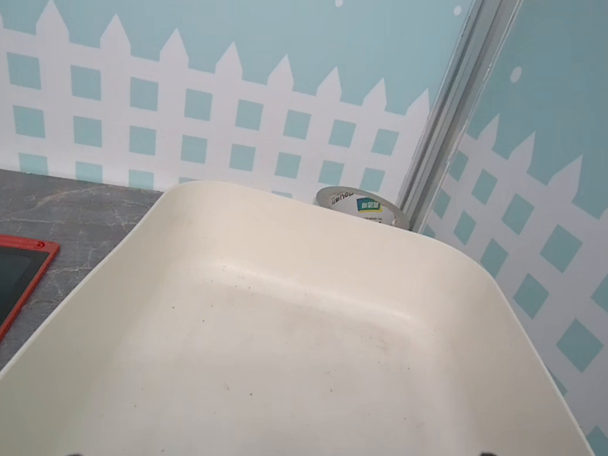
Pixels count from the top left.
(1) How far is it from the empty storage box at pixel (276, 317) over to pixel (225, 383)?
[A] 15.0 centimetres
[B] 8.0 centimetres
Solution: [B] 8.0 centimetres
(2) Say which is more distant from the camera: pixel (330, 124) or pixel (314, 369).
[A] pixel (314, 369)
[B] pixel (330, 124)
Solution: [B] pixel (330, 124)
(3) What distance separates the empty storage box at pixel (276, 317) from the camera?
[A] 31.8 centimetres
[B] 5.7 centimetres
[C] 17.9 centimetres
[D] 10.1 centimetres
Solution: [A] 31.8 centimetres
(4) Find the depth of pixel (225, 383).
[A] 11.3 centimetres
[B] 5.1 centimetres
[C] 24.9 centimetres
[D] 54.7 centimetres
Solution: [C] 24.9 centimetres
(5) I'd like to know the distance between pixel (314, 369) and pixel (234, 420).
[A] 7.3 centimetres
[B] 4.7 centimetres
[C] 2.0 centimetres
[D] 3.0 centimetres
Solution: [A] 7.3 centimetres
